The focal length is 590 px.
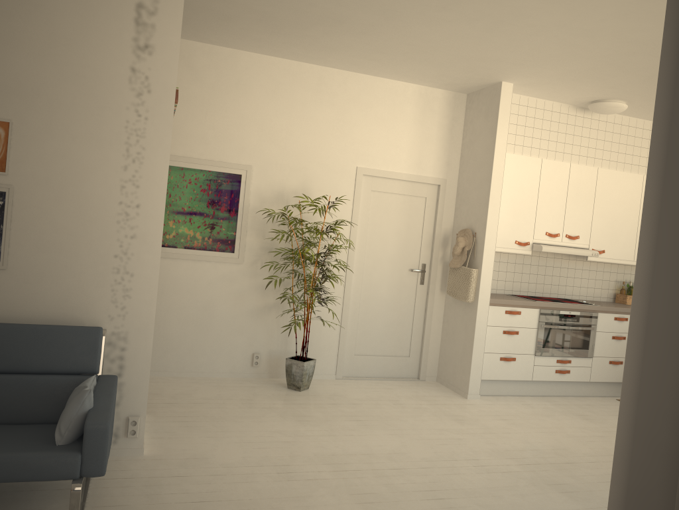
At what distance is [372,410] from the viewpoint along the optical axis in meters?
4.76

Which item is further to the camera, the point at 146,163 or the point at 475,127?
the point at 475,127

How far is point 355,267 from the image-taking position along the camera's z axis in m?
5.65

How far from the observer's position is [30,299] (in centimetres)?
318

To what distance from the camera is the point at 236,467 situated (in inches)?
133

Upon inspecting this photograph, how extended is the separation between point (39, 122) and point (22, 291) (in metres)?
0.91

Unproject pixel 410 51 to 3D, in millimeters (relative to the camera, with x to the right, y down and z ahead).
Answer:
(567, -1597, 4721)

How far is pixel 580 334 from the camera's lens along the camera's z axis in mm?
5791

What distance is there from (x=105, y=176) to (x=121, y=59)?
25.6 inches

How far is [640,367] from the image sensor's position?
0.46 metres

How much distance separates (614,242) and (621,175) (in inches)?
27.6

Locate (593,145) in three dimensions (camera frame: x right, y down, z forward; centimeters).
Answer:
(259, -108, 600)

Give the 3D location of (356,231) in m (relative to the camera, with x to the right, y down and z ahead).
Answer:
(0.16, -0.18, 5.59)

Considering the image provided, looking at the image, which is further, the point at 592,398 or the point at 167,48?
the point at 592,398

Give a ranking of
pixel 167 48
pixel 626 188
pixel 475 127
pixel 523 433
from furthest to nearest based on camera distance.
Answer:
pixel 626 188 > pixel 475 127 > pixel 523 433 > pixel 167 48

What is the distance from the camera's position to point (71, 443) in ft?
8.38

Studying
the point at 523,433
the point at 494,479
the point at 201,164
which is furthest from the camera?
the point at 201,164

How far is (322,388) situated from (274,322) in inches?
29.0

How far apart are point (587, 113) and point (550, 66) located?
4.78ft

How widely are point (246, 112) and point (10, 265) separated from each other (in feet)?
8.58

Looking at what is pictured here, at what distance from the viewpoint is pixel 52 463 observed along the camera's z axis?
7.80 feet

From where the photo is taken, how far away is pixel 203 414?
4.24 metres
